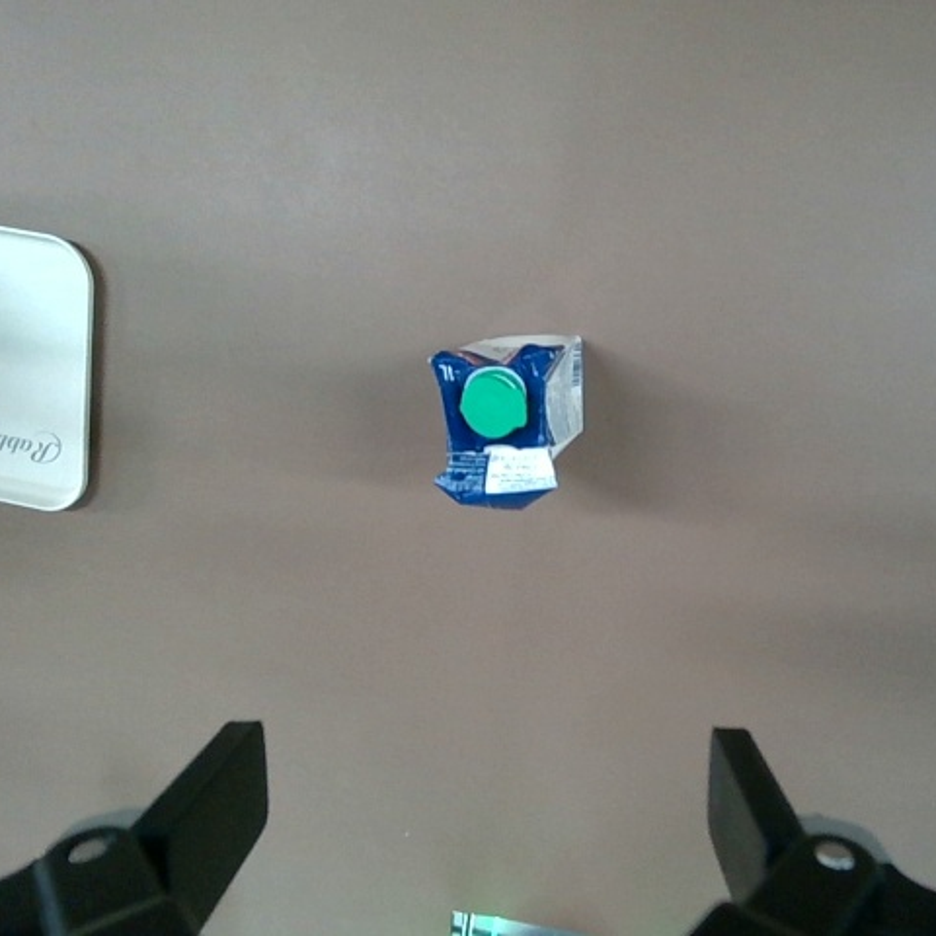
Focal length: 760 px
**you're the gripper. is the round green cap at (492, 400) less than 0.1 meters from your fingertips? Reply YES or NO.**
NO

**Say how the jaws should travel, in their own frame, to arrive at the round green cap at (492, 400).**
0.013 meters left, 0.070 meters up, 0.209 meters forward

